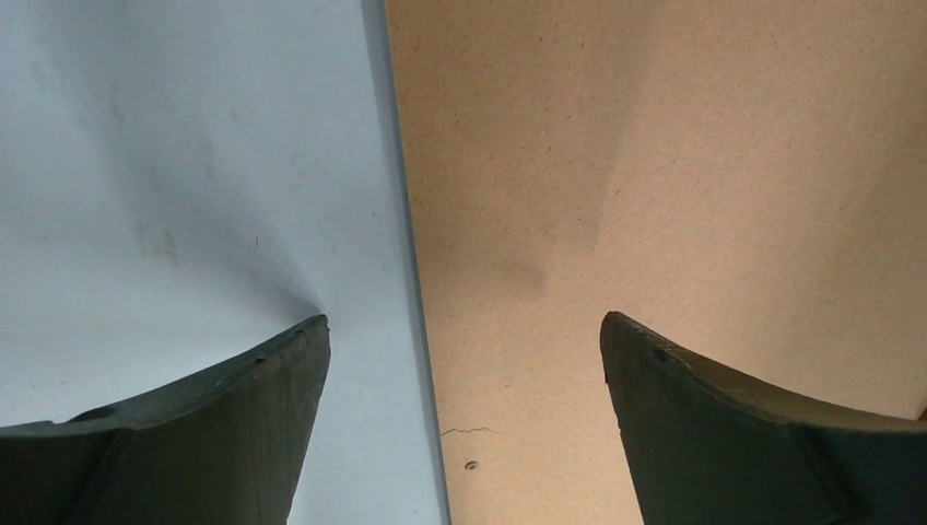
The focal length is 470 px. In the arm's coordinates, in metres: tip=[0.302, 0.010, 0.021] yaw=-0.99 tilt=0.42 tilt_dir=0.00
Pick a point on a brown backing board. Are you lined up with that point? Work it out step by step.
Brown backing board: at (667, 148)
Where the gripper would land: (453, 302)
Offset right in the image ≈ 0.071 m
Offset up in the image ≈ 0.048 m
Image right, in the arm's axes = (cos(yaw), sin(yaw)) = (cos(-0.99), sin(-0.99)) = (0.549, -0.836)
Image up, in the arm's axes = (-sin(yaw), cos(yaw)) = (0.836, 0.549)
Move = offset right * image right + offset up * image up = 0.071 * (0.549, -0.836) + 0.048 * (0.836, 0.549) = (0.079, -0.033) m
New position = tip + move = (0.302, 0.010) + (0.079, -0.033) = (0.381, -0.023) m
Distance to move = sqrt(0.079^2 + (-0.033)^2) = 0.086 m
Lined up (within 0.02 m)? 0.086 >= 0.02, so no
